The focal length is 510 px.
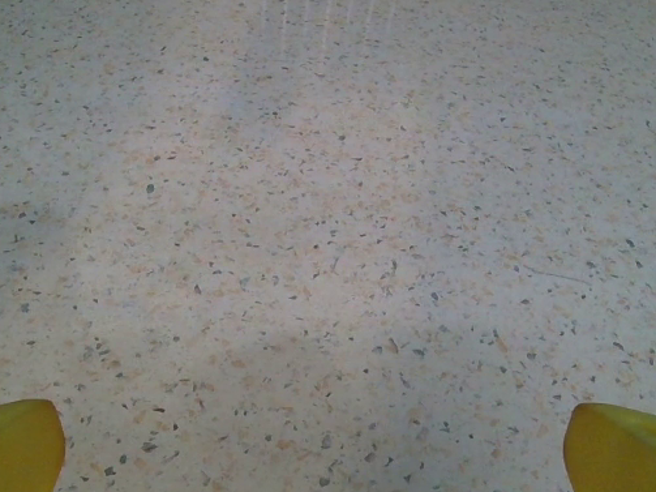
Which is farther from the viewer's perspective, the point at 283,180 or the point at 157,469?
the point at 283,180

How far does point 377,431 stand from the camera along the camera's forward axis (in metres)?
0.161

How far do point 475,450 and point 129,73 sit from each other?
0.242 meters

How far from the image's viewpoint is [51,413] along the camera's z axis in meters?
0.089

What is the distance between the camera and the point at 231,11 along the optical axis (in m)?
0.319

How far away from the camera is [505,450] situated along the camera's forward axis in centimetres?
16.2

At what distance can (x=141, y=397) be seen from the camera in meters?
0.158

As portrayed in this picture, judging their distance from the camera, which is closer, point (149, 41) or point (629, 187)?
point (629, 187)

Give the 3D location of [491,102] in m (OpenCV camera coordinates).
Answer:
(0.090, -0.080, 0.286)

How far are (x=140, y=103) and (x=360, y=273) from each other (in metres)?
0.144

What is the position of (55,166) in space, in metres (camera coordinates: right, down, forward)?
(-0.120, -0.035, 0.216)

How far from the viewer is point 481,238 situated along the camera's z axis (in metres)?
0.219

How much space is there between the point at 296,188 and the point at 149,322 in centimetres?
8.8

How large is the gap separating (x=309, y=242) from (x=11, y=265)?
113mm

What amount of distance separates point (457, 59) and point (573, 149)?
3.61 inches

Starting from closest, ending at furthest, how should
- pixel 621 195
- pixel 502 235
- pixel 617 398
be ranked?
pixel 617 398 → pixel 502 235 → pixel 621 195

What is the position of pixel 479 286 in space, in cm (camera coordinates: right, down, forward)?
(5.9, 1.6, 20.3)

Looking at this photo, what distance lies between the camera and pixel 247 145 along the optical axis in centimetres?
23.9

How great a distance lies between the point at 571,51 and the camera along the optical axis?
33.5cm

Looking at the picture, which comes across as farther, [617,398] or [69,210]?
[69,210]

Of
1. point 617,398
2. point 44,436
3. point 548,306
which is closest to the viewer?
point 44,436

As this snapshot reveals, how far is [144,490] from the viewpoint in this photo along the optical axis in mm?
141

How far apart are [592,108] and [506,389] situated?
0.639 ft
